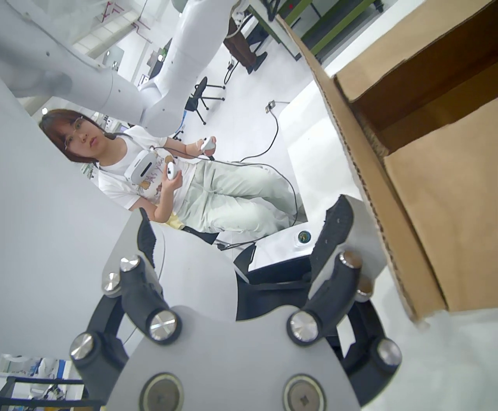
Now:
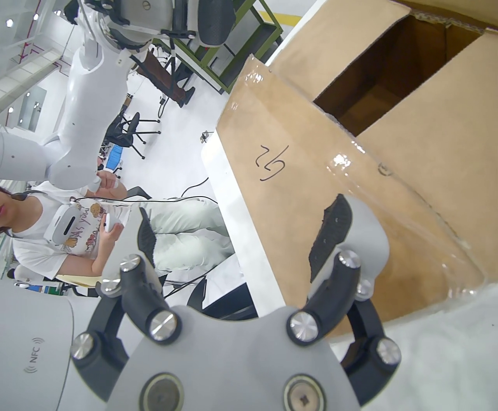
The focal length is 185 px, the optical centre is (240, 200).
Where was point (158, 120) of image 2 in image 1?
[224, 86]
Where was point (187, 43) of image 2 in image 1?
[271, 0]
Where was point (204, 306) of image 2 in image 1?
[250, 269]
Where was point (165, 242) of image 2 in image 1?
[224, 202]
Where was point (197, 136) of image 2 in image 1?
[262, 105]
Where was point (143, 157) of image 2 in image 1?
[204, 122]
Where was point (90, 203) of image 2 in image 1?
[165, 154]
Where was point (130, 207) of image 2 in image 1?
[196, 164]
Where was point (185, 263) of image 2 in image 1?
[240, 225]
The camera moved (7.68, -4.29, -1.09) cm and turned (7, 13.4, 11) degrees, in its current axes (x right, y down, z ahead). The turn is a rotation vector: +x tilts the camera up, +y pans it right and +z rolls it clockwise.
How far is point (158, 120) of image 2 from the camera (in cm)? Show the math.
In image 1: (224, 86)
Lens distortion: small
With the camera's turn undone = (224, 86) rotated by (-7, -13.4, -11) degrees = (162, 118)
Shift in x = 162 − 158 = 4 px, too small to triangulate
Depth by eye ≈ 319.4 cm
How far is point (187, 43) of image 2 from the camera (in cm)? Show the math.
In image 1: (271, 0)
Lens distortion: too large to triangulate
Depth by eye ≈ 150.3 cm
